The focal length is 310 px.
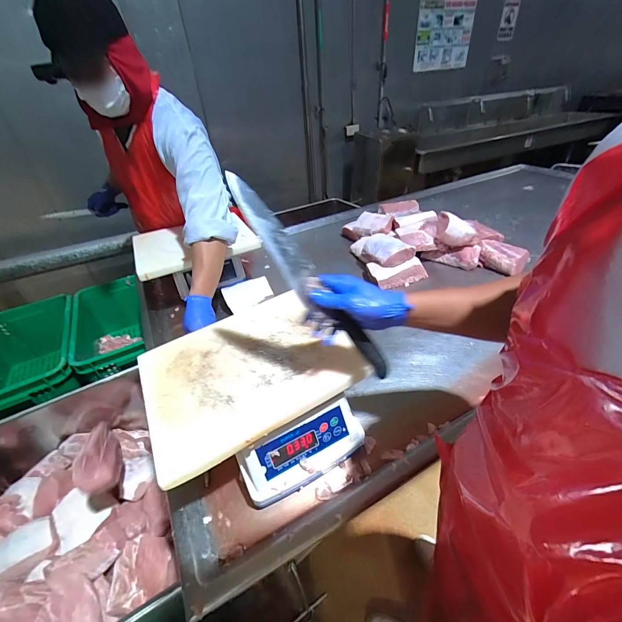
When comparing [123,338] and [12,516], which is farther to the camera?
[123,338]

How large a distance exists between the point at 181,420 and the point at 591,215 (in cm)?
55.0

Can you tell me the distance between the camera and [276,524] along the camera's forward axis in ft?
1.732

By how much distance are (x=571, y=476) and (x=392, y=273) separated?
90.8cm

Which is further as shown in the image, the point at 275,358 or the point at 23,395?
the point at 23,395

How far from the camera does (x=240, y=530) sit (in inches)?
20.55

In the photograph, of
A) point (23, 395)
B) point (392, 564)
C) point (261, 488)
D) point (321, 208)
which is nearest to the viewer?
point (261, 488)

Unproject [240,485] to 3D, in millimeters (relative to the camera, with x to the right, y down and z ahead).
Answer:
(-130, 323, 571)

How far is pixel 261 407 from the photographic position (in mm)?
501

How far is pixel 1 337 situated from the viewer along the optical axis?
1.346 m

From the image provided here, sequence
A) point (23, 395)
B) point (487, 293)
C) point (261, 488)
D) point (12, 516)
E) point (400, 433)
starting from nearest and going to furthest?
point (487, 293) < point (261, 488) < point (400, 433) < point (12, 516) < point (23, 395)

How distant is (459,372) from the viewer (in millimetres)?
751

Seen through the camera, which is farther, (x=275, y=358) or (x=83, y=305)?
(x=83, y=305)

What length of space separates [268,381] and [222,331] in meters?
0.188

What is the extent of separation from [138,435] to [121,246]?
134.4cm

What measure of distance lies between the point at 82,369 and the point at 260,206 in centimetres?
95.8

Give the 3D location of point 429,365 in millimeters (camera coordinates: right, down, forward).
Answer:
(297, 137, 771)

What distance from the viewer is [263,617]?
1.016 m

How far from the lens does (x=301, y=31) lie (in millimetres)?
1770

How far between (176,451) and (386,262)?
0.826 metres

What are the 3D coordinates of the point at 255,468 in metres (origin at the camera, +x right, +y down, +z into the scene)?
(-0.092, 0.262, 0.515)

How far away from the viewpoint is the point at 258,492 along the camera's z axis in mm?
514

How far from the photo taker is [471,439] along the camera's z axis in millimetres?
312
